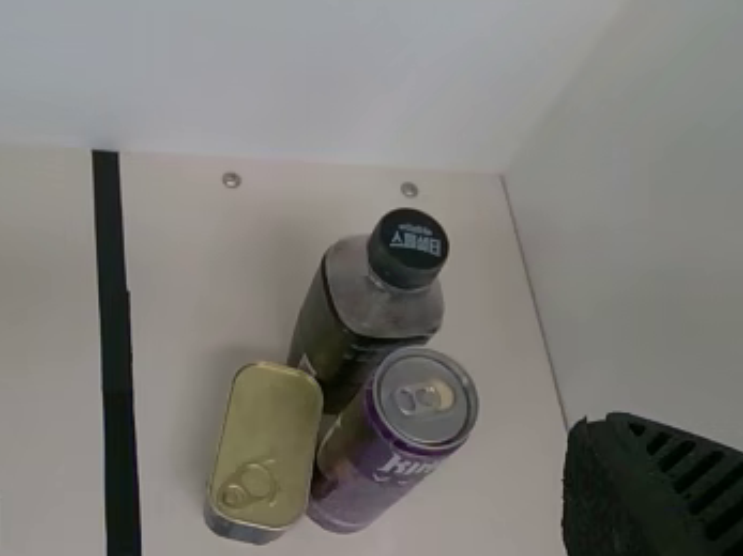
Operator: Is the can located at column 412, row 413 small enough across to fit a 4 cm opening? (yes/no)
Robot: No
Operator: how far between the can located at column 412, row 413 and the bottle located at column 373, row 302
[centimetres] A rough figure will do.
Robot: ~8 cm
